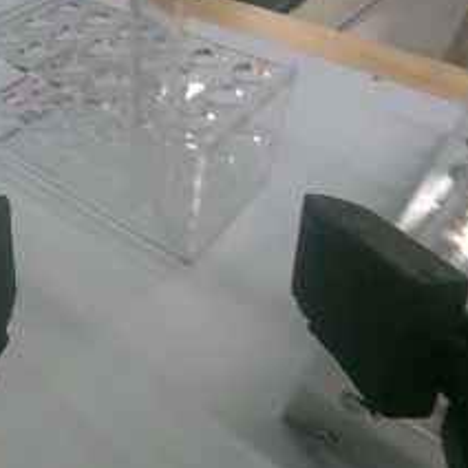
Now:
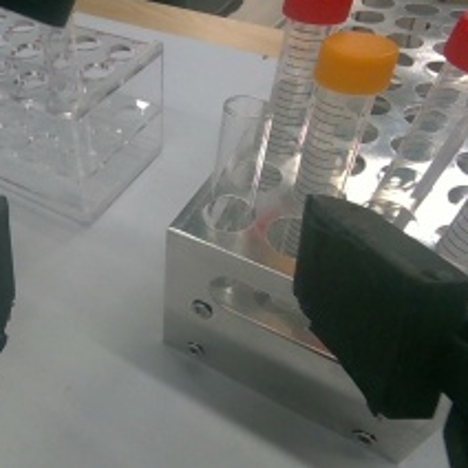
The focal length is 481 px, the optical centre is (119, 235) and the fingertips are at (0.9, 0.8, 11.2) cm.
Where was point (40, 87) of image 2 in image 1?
[150, 103]
